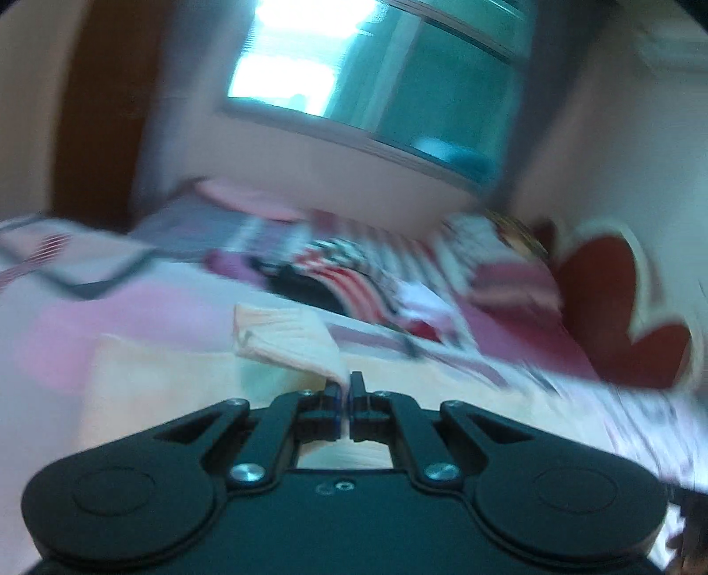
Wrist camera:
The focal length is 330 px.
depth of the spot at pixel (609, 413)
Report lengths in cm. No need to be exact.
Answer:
roughly 41 centimetres
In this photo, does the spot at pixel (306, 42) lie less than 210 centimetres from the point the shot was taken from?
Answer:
yes
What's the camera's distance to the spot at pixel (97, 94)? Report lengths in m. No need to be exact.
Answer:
roughly 1.25 metres
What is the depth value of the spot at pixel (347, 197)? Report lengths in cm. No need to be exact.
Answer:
roughly 178 centimetres
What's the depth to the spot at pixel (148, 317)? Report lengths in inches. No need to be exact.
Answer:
roughly 11 inches
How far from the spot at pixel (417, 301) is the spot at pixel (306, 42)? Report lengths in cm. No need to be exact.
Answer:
roughly 158 centimetres
